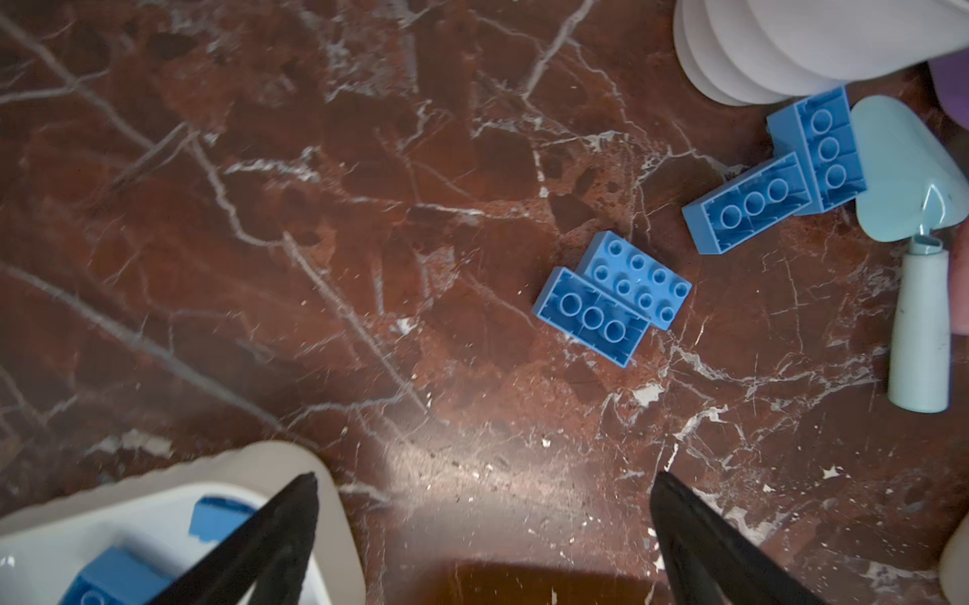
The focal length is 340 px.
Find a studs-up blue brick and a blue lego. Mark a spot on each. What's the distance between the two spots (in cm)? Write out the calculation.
Studs-up blue brick: pixel (116, 581), depth: about 21.0 cm
Blue lego: pixel (617, 265), depth: about 20.8 cm
Gap in the image plane: about 35.9 cm
Depth gap = 21.0 - 20.8 = 0.2 cm
Total distance = sqrt(gap in the image plane^2 + depth gap^2) = sqrt(35.9^2 + 0.2^2) = 35.9 cm
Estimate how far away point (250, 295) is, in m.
0.215
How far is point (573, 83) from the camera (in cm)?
21.2
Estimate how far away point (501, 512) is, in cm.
24.1
